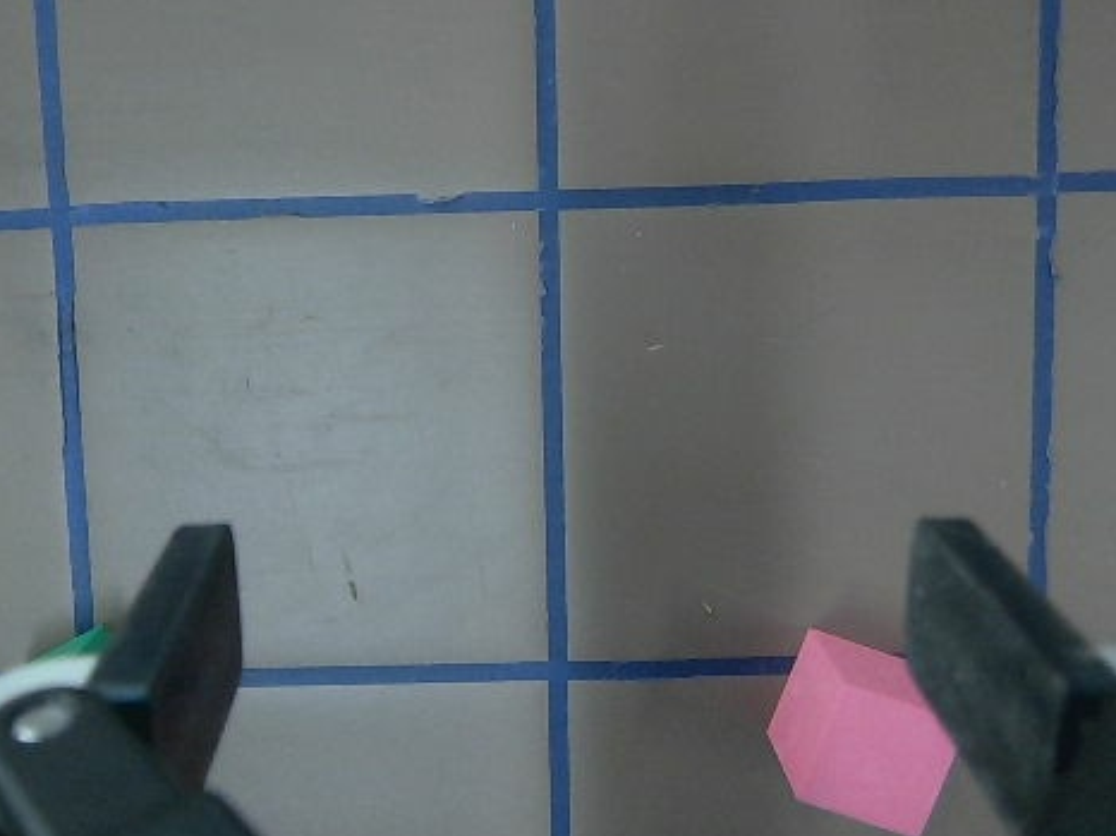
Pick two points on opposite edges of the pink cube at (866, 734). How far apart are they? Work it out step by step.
Real size ≈ 7.9 cm
Opposite edges: (779, 705), (949, 763)
Size in pixels = √((949 - 779)² + (763 - 705)²) = 180 px
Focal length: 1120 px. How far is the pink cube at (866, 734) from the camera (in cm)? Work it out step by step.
Distance = focal length · real size / size in pixels = 1120 · 7.9 / 180 = 49.2 cm
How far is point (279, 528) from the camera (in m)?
0.56
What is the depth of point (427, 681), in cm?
56.4
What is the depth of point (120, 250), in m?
0.55
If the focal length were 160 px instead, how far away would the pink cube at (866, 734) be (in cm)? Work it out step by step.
Distance = focal length · real size / size in pixels = 160 · 7.9 / 180 = 7.0 cm
